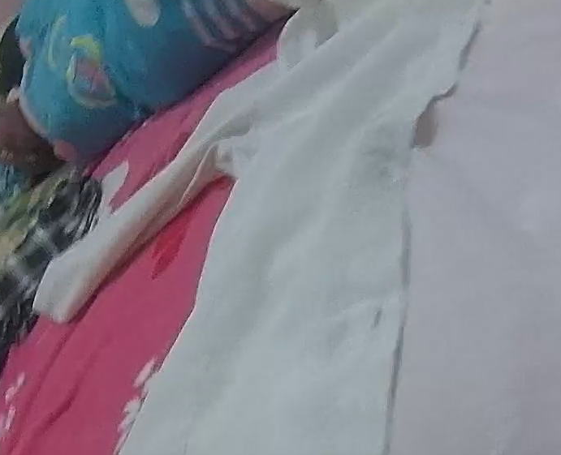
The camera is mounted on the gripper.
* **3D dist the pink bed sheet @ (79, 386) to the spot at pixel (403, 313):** 30.8 cm
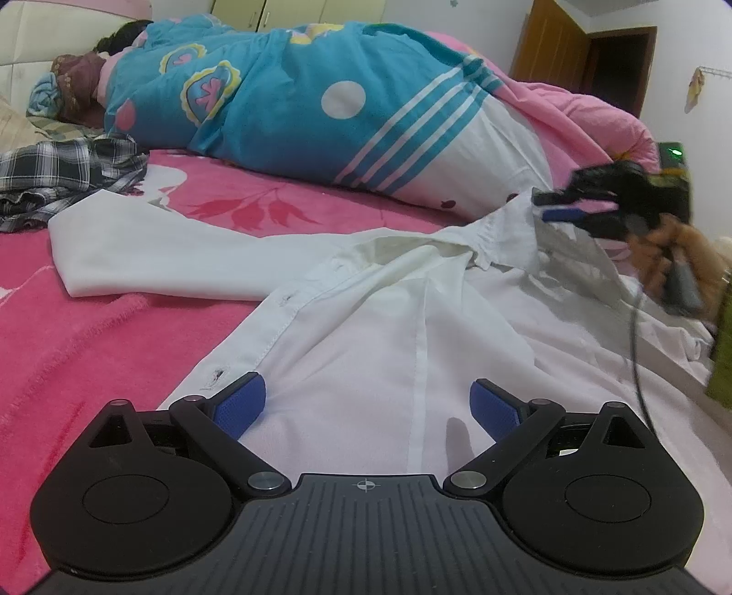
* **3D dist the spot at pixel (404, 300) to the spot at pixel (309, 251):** 7.9 cm
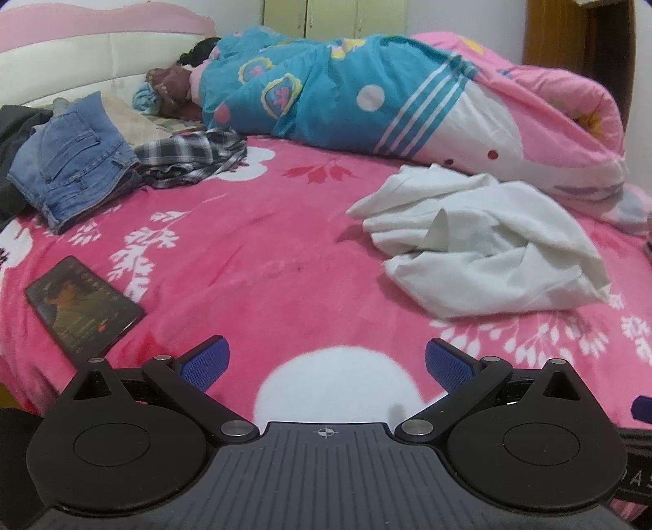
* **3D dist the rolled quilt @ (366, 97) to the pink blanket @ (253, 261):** 43.8 cm
